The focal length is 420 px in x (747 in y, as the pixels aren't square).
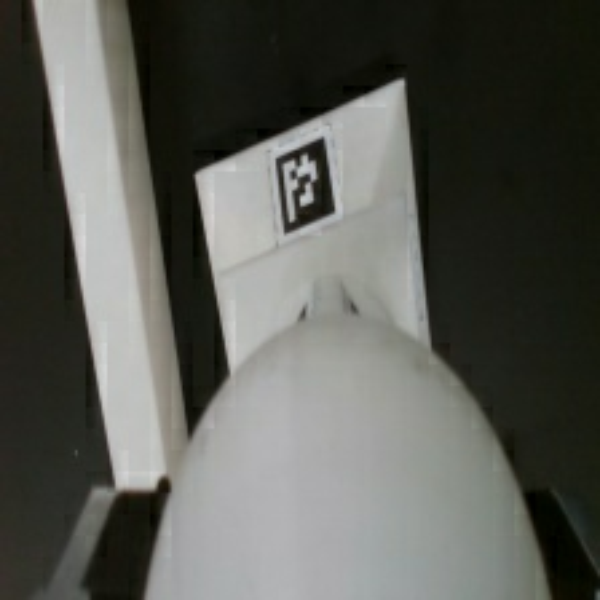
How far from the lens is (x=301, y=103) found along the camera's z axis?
17.3 centimetres

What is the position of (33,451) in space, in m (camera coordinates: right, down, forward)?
(-0.125, 0.041, 0.196)

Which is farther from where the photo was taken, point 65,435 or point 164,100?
point 65,435

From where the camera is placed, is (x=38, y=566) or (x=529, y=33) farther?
(x=38, y=566)

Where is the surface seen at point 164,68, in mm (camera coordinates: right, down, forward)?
(-56, -51, 171)

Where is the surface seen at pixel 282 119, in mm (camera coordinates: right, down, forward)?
(-9, -41, 174)

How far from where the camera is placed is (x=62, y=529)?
201 millimetres

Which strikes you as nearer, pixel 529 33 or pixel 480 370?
pixel 529 33

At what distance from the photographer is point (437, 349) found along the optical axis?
0.624 feet

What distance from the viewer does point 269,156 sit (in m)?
0.18

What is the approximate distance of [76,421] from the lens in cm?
19.3

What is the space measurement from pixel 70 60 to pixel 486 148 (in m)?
0.16

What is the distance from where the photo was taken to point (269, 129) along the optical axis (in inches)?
6.87

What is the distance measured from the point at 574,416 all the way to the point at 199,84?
18.7cm

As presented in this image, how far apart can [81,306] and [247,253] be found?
0.244 feet

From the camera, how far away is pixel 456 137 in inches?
6.94

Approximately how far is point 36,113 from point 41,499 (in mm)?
100

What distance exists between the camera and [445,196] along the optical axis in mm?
180

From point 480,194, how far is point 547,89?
35mm

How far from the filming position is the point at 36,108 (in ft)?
0.57

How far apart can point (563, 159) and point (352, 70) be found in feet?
0.30
